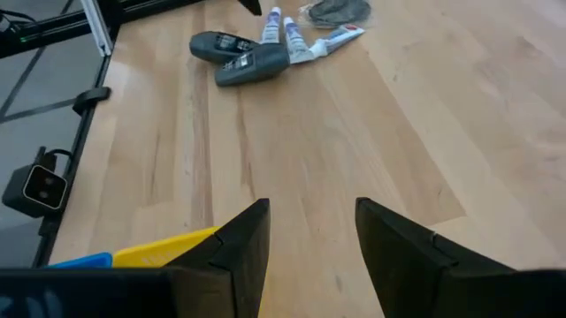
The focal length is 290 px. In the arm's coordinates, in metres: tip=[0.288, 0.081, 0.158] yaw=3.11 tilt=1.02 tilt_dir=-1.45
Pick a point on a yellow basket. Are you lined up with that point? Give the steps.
Yellow basket: pixel (154, 254)
Where the gripper would land if lowered vertically: (342, 298)
Gap right in the image: about -0.144 m
Gap up in the image: about 0.027 m
Image right, in the arm's axes = (cos(yaw), sin(yaw)) = (cos(3.11), sin(3.11)) = (-1.000, 0.032)
Image up, in the arm's axes = (-sin(yaw), cos(yaw)) = (-0.032, -1.000)
Move = gap right * image right + gap up * image up = -0.144 * (-1.000, 0.032) + 0.027 * (-0.032, -1.000) = (0.143, -0.032) m
Target = tip + move = (0.288, 0.081) + (0.143, -0.032) = (0.431, 0.049) m
Length of the move = sqrt(0.143^2 + (-0.032)^2) = 0.147 m
Lined up (within 0.02 m)? 0.147 >= 0.02, so no
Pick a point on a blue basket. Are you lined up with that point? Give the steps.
Blue basket: pixel (103, 261)
Where the gripper would land if lowered vertically: (342, 298)
Gap right in the image: about -0.182 m
Gap up in the image: about 0.021 m
Image right, in the arm's axes = (cos(yaw), sin(yaw)) = (cos(3.11), sin(3.11)) = (-1.000, 0.032)
Image up, in the arm's axes = (-sin(yaw), cos(yaw)) = (-0.032, -1.000)
Move = gap right * image right + gap up * image up = -0.182 * (-1.000, 0.032) + 0.021 * (-0.032, -1.000) = (0.181, -0.027) m
Target = tip + move = (0.288, 0.081) + (0.181, -0.027) = (0.469, 0.054) m
Length of the move = sqrt(0.181^2 + (-0.027)^2) = 0.183 m
Lined up (within 0.02 m)? 0.183 >= 0.02, so no
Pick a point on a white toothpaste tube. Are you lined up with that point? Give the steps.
White toothpaste tube: pixel (302, 56)
Where the gripper would land if lowered vertically: (342, 298)
Gap right in the image: about -0.020 m
Gap up in the image: about 0.316 m
Image right, in the arm's axes = (cos(yaw), sin(yaw)) = (cos(3.11), sin(3.11)) = (-1.000, 0.032)
Image up, in the arm's axes = (-sin(yaw), cos(yaw)) = (-0.032, -1.000)
Move = gap right * image right + gap up * image up = -0.020 * (-1.000, 0.032) + 0.316 * (-0.032, -1.000) = (0.010, -0.317) m
Target = tip + move = (0.288, 0.081) + (0.010, -0.317) = (0.298, -0.236) m
Length of the move = sqrt(0.010^2 + (-0.317)^2) = 0.317 m
Lined up (within 0.02 m)? 0.317 >= 0.02, so no
